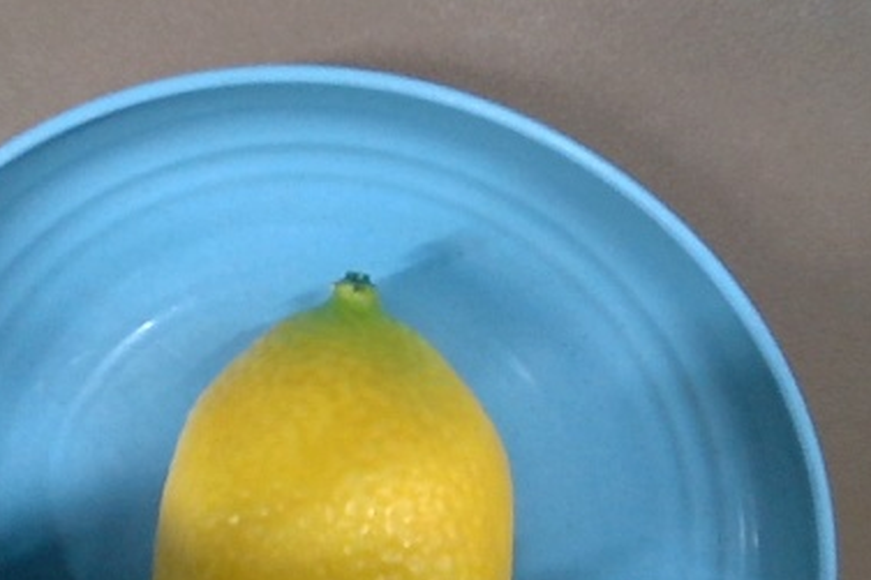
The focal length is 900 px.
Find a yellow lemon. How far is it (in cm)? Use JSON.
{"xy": [336, 553], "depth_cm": 12.7}
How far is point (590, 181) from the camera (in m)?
0.151
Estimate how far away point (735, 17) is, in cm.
17.0
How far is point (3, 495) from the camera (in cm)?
18.3
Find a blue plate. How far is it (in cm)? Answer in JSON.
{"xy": [105, 322], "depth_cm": 17.7}
